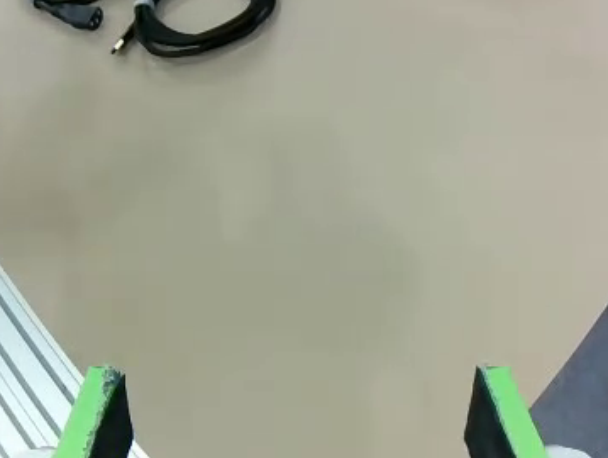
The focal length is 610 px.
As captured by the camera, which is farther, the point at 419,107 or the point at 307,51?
the point at 307,51

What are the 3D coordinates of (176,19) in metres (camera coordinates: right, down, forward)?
(-0.119, -0.198, 0.545)

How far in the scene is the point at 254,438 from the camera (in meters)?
0.36

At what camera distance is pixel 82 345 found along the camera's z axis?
15.80 inches

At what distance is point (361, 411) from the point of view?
0.36 metres

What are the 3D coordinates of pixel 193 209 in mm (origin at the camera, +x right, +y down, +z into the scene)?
(-81, -14, 444)

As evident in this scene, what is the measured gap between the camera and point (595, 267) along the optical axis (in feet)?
1.29

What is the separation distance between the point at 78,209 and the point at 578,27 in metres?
0.46

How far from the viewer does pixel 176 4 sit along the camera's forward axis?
556 mm

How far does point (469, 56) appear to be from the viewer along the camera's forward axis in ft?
1.60

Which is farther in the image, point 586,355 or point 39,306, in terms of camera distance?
point 586,355

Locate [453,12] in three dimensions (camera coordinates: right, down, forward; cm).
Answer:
(13.5, -19.3, 51.4)

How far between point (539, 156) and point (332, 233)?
16.9cm

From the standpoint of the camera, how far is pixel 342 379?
0.38m

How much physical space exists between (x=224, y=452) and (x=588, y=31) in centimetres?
46.1

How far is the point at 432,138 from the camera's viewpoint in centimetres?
45.3

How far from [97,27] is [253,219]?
0.908 ft

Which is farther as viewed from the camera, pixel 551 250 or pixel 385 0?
pixel 385 0

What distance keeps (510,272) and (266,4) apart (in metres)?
0.31

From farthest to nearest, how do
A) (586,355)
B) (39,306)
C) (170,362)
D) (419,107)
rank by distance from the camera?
(586,355) > (419,107) > (39,306) > (170,362)

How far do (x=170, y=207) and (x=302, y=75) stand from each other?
6.14 inches

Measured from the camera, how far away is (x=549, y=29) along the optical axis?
498mm

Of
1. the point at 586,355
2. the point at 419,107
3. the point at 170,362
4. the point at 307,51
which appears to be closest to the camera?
the point at 170,362
